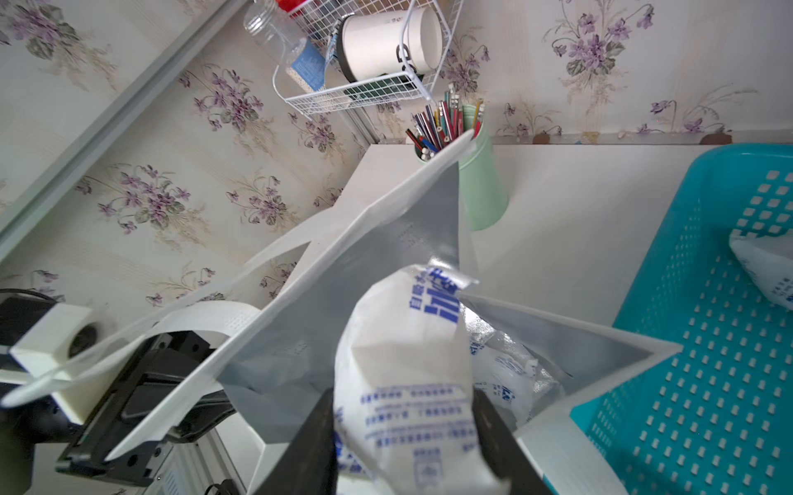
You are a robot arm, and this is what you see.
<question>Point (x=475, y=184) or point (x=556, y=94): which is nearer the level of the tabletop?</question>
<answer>point (x=556, y=94)</answer>
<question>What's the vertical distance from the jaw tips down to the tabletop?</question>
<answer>approximately 30.2 cm</answer>
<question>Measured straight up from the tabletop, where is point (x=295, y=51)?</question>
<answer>approximately 29.8 cm</answer>
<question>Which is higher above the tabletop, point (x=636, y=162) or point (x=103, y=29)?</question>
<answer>point (x=103, y=29)</answer>
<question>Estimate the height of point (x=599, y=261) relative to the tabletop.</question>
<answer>approximately 0.0 cm</answer>
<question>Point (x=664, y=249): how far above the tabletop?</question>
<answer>approximately 10.8 cm</answer>
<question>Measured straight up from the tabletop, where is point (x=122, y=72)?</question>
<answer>approximately 40.6 cm</answer>
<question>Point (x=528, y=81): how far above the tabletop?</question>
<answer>approximately 7.7 cm</answer>
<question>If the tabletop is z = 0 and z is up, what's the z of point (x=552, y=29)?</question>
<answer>approximately 14.6 cm</answer>
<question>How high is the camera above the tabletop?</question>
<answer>approximately 39.8 cm</answer>
